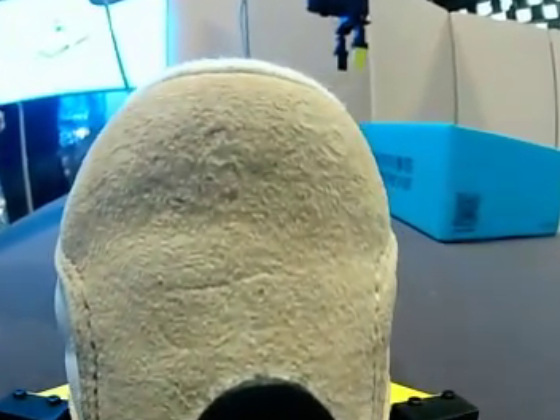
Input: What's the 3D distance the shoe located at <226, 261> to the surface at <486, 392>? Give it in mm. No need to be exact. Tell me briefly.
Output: Looks like 167 millimetres.
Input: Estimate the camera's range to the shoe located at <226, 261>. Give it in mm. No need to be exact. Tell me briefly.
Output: 62 millimetres from the camera.
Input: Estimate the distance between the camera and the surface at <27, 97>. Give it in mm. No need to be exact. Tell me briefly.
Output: Roughly 1311 millimetres.
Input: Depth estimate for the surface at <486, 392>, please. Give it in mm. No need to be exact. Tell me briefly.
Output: It's 136 millimetres away.
